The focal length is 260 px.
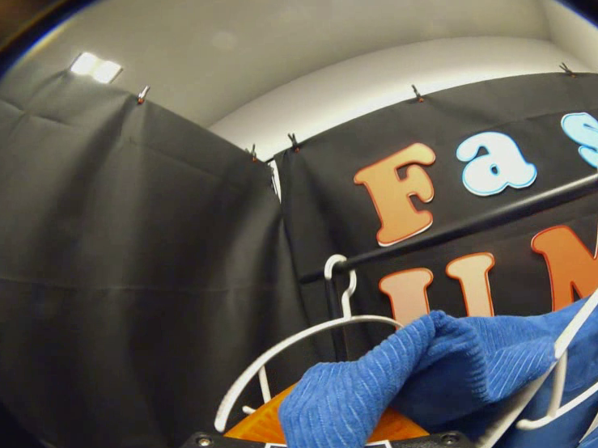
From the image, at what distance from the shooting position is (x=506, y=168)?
22.22 inches

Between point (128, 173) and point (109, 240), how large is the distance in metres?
0.20

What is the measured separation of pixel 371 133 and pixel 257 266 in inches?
26.93

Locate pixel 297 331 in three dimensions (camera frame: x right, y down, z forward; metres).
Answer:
(-0.012, 0.382, 0.746)

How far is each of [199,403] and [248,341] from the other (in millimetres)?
232

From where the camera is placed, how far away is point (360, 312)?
0.73 metres

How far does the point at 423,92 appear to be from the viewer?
833 mm

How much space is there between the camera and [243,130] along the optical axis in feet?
7.24

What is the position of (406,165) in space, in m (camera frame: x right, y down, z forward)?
(0.351, -0.230, 0.791)

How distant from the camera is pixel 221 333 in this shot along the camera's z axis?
1.754 ft

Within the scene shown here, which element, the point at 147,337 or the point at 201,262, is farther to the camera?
the point at 201,262

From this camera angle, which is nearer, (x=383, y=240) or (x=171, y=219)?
(x=171, y=219)

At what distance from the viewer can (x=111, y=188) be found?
46.3 cm

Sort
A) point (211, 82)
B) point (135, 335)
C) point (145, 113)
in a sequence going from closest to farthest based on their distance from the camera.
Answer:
point (135, 335), point (145, 113), point (211, 82)

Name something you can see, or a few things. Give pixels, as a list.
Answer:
- black rail (507, 209)
- blue ribbed sweater (459, 359)

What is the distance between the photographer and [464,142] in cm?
67.6

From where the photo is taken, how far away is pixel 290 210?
1.03 m

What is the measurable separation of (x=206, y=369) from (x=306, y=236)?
0.62 m
